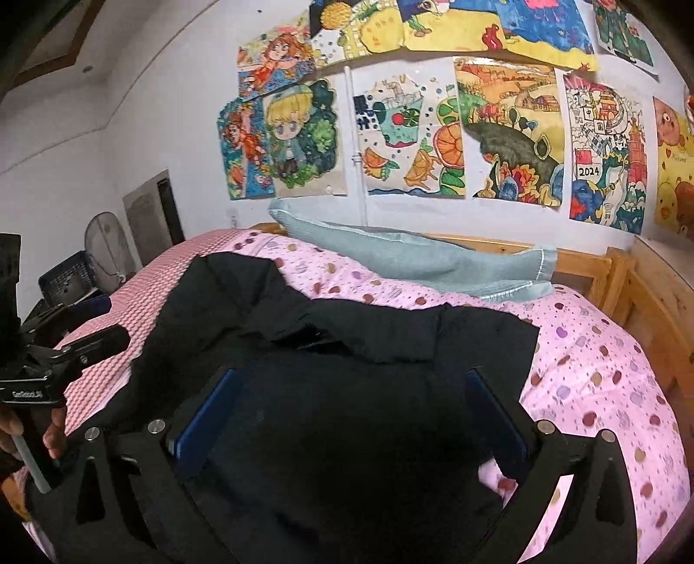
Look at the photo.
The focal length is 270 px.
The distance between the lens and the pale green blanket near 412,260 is 57 cm.
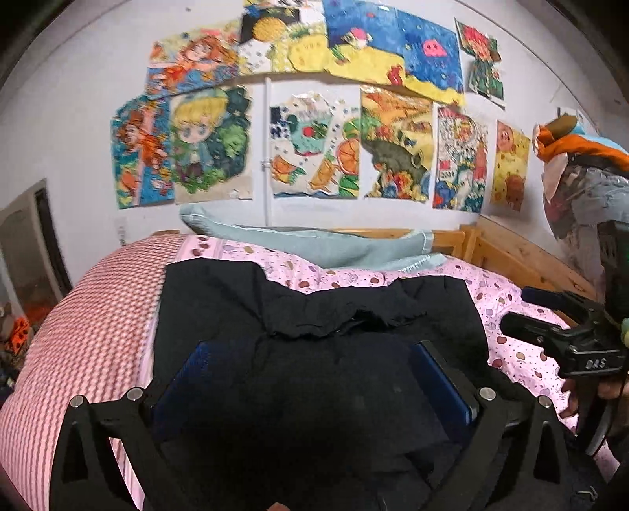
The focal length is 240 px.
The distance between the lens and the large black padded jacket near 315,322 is 29 cm.
